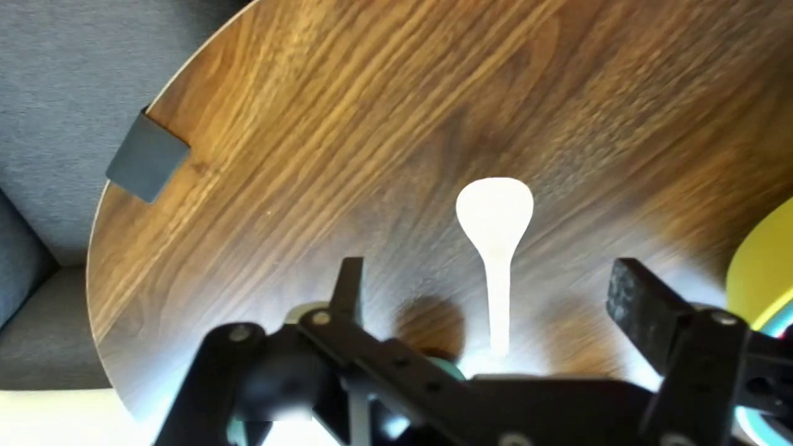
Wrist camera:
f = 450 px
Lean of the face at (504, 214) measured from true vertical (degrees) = 86
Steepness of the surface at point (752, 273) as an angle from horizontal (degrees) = 72
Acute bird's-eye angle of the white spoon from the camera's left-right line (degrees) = 86
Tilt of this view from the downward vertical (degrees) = 37
